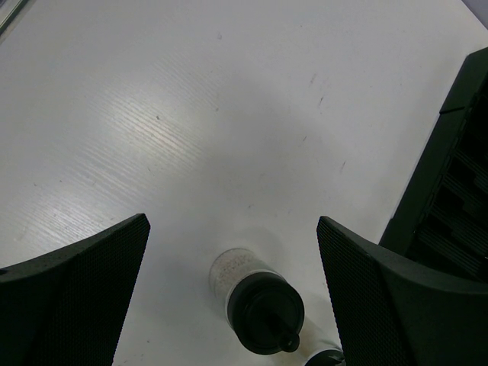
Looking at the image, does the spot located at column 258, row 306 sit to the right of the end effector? Yes
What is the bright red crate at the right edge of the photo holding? The crate is dark green, not red.
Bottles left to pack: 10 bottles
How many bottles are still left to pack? There are 10 bottles left to pack.
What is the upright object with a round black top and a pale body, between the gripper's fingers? A bottle with a black lid.
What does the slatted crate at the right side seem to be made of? It seems to be made of plastic.
